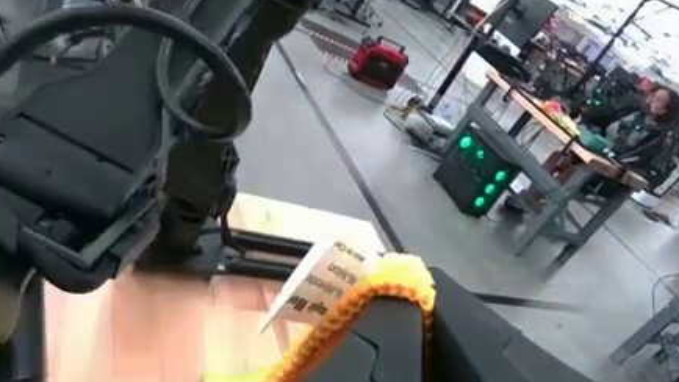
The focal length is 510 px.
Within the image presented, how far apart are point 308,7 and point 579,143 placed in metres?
3.219

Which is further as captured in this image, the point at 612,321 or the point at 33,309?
the point at 612,321

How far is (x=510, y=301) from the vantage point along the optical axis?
2950 millimetres

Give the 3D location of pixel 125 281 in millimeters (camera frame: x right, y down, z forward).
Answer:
(-239, 101, 577)

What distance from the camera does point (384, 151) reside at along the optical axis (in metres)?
3.935

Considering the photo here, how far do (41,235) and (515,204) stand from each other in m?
3.982

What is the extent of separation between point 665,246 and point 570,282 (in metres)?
1.630

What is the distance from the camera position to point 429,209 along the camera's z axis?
11.417 ft

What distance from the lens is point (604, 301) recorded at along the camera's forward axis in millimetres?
3614

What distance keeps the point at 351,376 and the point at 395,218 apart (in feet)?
10.087

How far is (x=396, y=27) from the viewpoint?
5.644 metres

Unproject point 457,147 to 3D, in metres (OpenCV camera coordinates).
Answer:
(0.908, -0.328, 3.891)

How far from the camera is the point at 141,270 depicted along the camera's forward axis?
601mm

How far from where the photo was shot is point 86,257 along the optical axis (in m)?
0.204

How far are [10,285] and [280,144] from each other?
300.1 cm

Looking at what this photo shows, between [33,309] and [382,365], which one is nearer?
[382,365]

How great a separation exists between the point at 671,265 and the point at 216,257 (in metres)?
4.893

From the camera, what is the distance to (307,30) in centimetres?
526.6

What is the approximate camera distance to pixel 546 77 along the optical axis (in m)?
3.895

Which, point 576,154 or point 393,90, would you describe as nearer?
point 576,154

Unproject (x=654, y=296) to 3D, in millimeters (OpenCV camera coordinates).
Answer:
(2666, 891, 4138)

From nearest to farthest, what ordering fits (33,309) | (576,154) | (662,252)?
(33,309) < (576,154) < (662,252)

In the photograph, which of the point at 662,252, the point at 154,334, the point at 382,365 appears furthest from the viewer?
the point at 662,252
